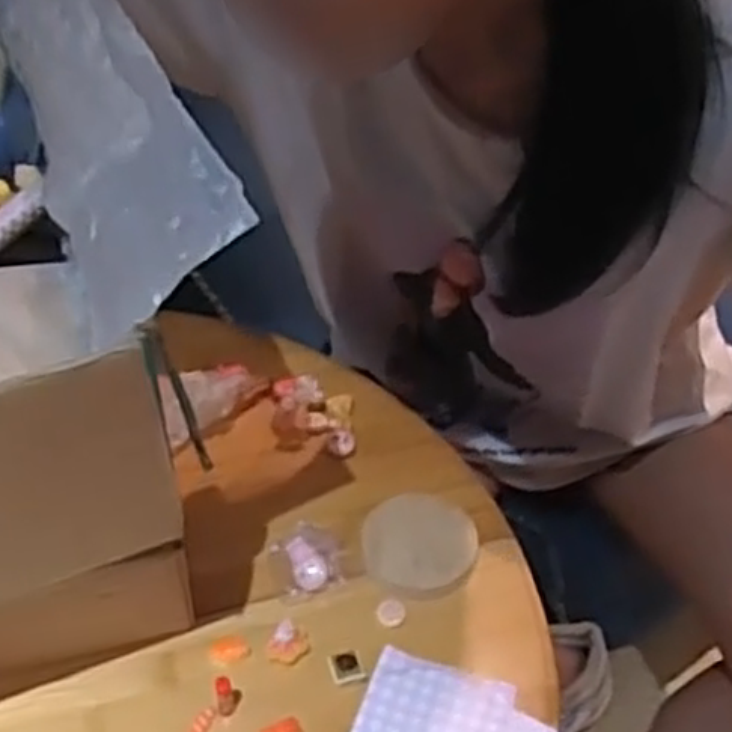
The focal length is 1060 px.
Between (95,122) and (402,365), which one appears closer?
(95,122)

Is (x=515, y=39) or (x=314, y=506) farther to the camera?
(x=314, y=506)

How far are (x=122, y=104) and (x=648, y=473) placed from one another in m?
0.534

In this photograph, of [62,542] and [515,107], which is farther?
[515,107]

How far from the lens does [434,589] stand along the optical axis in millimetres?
616

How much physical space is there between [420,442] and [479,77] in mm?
238

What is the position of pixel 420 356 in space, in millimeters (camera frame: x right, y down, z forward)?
(43, -7, 824)

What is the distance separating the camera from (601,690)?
1.017 metres

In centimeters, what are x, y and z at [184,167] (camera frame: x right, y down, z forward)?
(-8.0, -8.7, 47.4)

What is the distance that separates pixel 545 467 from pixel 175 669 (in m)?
0.400

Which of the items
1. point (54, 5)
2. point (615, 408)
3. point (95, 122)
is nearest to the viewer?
point (95, 122)

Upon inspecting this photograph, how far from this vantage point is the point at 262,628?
0.604 meters

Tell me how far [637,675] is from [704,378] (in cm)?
42.3

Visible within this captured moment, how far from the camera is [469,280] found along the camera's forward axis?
0.682m

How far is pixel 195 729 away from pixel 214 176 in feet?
0.977

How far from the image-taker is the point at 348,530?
2.132 ft

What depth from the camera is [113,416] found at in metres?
0.448

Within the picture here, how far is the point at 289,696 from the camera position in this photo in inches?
23.15

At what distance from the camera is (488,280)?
666mm

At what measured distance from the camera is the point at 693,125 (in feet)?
1.782

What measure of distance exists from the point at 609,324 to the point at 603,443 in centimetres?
22.3

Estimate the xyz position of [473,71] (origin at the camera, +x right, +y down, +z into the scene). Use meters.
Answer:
(0.058, -0.157, 0.578)

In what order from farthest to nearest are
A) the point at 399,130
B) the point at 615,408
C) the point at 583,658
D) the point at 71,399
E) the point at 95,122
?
the point at 583,658
the point at 615,408
the point at 399,130
the point at 95,122
the point at 71,399
